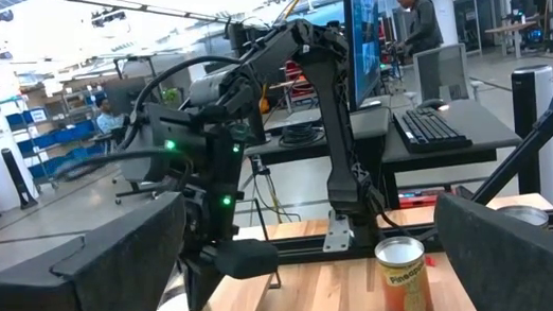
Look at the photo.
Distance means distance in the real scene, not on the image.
Question: For the log: distance between the spot at (173,11) and the spot at (505,33)? Round it. Say it as you would aloud.
Answer: four hundred thirty-nine centimetres

Question: how far the spot at (540,81) from the spot at (29,14)
Round it. Say it as you would aloud.
Answer: five hundred ninety-one centimetres

Question: Compare the depth of the spot at (446,74) and the spot at (227,151); which is closer to the camera?
Answer: the spot at (227,151)

Question: depth of the spot at (505,33)
Round it. Say it as you would aloud.
Answer: four hundred forty-two centimetres

Question: Measured from the camera, is the spot at (29,14) farther than the spot at (540,81)? Return a boolean.
Answer: true

Question: Camera distance of the spot at (173,11)? Round it. Say it as you would aloud.
Answer: four hundred forty-four centimetres

